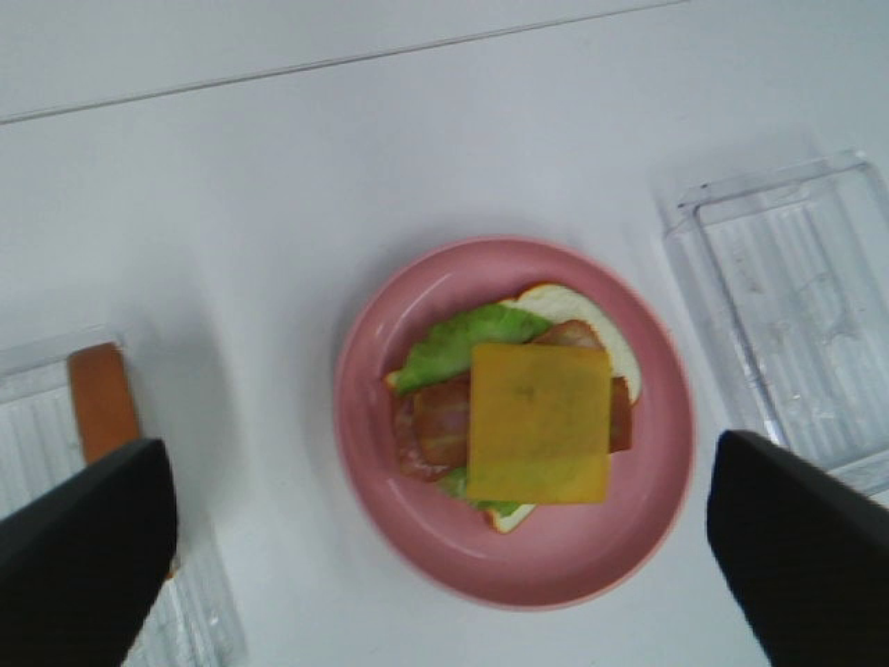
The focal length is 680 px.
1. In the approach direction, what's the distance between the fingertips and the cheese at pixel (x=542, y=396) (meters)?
0.236 m
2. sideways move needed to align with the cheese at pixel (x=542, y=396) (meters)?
right by 0.059 m
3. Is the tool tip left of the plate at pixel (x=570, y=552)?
yes
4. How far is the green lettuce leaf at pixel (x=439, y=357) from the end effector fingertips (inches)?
10.4 in
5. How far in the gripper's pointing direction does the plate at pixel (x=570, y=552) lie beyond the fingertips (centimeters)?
21.3 cm
